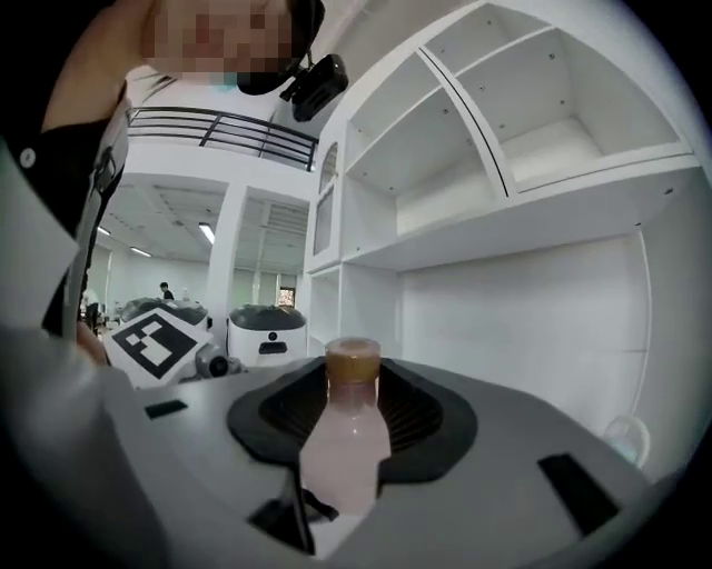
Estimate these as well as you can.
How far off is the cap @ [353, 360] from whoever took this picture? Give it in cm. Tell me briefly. Close to 9 centimetres.
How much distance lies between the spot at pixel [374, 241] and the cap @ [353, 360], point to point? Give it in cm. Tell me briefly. roughly 51 centimetres
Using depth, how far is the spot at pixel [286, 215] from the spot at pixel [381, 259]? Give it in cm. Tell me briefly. approx 263 centimetres
